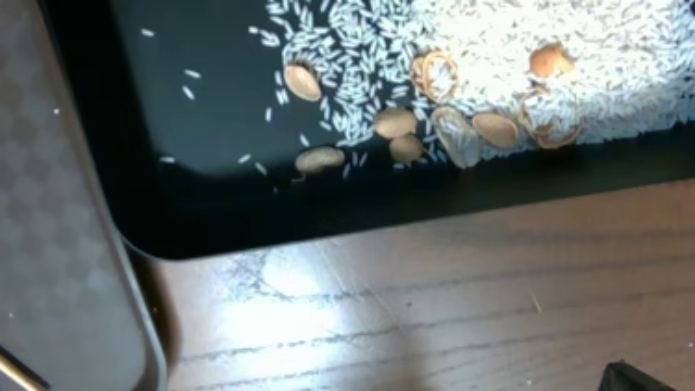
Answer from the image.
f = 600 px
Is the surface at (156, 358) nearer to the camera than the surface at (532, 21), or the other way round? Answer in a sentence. In the comparison between the surface at (532, 21) and the surface at (156, 358), the closer to the camera is the surface at (532, 21).
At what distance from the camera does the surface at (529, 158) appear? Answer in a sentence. The camera is separated from the surface at (529, 158) by 10.2 in.
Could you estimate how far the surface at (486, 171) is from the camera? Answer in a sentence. From the viewpoint of this photo, the surface at (486, 171) is 10.2 in away.
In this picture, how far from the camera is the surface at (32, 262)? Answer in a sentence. The estimated depth of the surface at (32, 262) from the camera is 11.1 in.
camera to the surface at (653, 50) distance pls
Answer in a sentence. The z-distance from the camera to the surface at (653, 50) is 9.8 in.
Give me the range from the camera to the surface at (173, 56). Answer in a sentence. From the lens, the surface at (173, 56) is about 9.9 in away.
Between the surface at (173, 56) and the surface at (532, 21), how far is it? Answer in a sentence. Going straight from the surface at (532, 21) to the surface at (173, 56) covers 5.8 in.
